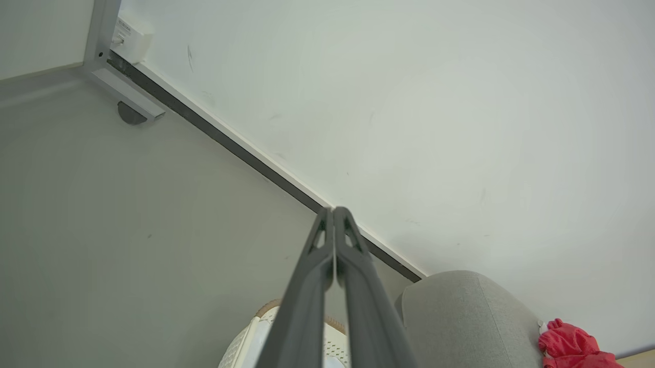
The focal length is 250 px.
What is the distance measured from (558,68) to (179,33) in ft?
2.99

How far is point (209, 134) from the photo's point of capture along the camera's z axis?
2.479 feet

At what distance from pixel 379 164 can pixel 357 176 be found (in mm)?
76

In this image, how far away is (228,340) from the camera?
1.556ft

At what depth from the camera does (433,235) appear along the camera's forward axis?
0.88 m

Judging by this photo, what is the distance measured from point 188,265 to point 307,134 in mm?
448

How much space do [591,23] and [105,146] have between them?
1.09m

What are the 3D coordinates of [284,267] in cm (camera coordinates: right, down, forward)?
(-11.5, 19.3, 66.3)

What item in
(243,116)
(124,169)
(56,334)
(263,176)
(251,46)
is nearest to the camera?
(56,334)

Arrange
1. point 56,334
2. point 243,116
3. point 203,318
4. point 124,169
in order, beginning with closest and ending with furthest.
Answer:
point 56,334, point 203,318, point 124,169, point 243,116

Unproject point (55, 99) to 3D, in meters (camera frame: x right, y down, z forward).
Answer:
(-0.603, -0.211, 0.512)

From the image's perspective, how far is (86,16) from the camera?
17.60 inches

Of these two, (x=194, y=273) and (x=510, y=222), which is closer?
(x=194, y=273)

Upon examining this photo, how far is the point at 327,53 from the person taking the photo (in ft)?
1.95

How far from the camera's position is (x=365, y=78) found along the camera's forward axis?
24.28 inches

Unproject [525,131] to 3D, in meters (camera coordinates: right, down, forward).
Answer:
(0.516, -0.167, 0.636)

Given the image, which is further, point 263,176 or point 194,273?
point 263,176

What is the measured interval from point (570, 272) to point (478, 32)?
0.94m

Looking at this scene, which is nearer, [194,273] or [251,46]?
[194,273]

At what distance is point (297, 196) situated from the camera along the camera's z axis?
0.85 metres

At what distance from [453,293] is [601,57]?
0.64 m

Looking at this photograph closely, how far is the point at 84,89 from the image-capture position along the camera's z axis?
1.877 ft

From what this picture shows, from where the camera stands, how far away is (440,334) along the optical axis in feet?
1.87
